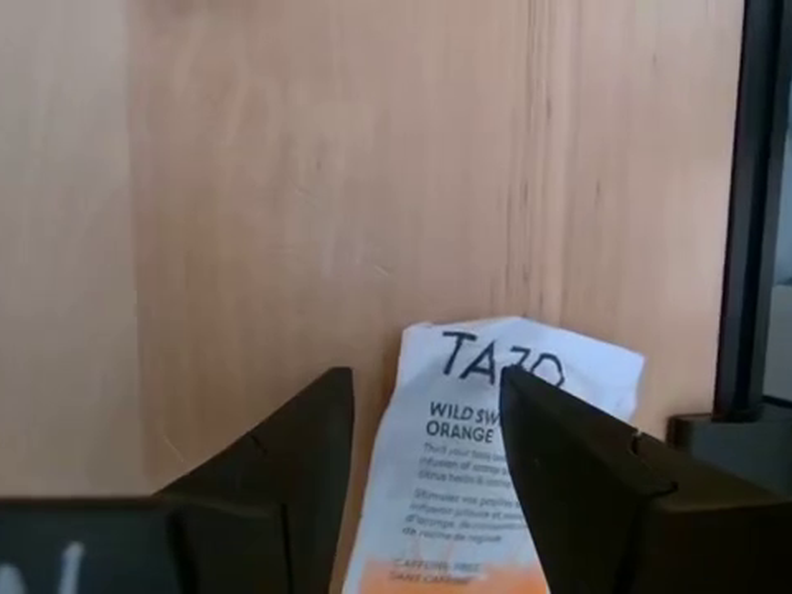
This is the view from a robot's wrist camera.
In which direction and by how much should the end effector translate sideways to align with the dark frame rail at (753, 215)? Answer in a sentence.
Laterally, the dark frame rail at (753, 215) lies away from the gripper tips by 0.087m to the right.
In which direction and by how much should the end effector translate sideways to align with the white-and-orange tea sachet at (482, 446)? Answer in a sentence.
Laterally, the white-and-orange tea sachet at (482, 446) lies away from the gripper tips by 0.011m to the right.
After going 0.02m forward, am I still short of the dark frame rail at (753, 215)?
yes
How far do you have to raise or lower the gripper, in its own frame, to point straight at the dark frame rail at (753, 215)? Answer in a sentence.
The up/down offset of the dark frame rail at (753, 215) from the tool axis, in the gripper's own frame, is 0.030m up.
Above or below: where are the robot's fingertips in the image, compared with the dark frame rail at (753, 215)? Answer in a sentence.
The robot's fingertips appear below the dark frame rail at (753, 215) in the image.
